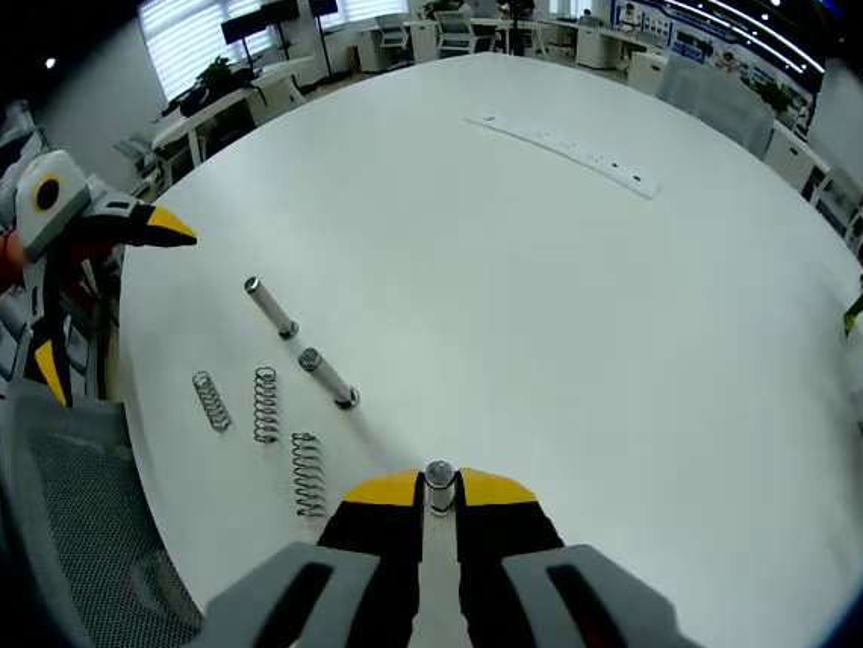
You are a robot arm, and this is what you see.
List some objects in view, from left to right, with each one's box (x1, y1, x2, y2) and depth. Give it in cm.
metal coil spring: [192, 371, 232, 431], 19.6 cm
metal coil spring: [253, 366, 279, 444], 19.6 cm
metal coil spring: [291, 431, 327, 518], 16.4 cm
white power strip: [468, 114, 660, 200], 37.4 cm

